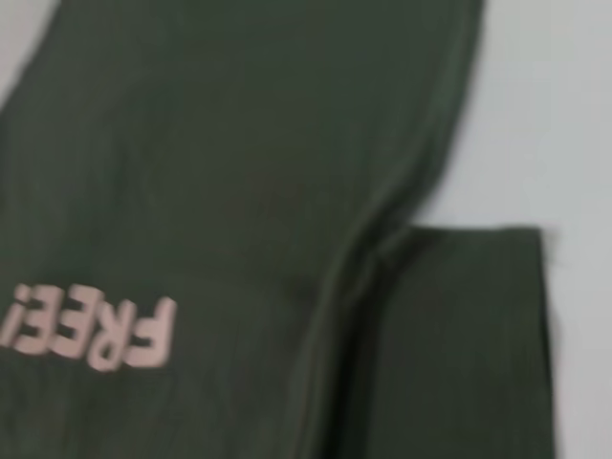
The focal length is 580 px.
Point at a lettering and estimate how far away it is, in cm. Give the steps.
Pixel: (92, 329)
Opposite edges: (83, 356), (92, 287)
Apparent size = sqrt((92 - 83)^2 + (356 - 287)^2) = 70 px
True size: about 5.4 cm
Depth = focal length * true size / apparent size = 580 * 5.4 / 70 = 44.7 cm
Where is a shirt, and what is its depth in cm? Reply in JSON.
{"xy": [238, 143], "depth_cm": 45.0}
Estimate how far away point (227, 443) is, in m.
0.34
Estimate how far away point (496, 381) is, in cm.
28.6
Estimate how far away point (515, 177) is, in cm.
33.1
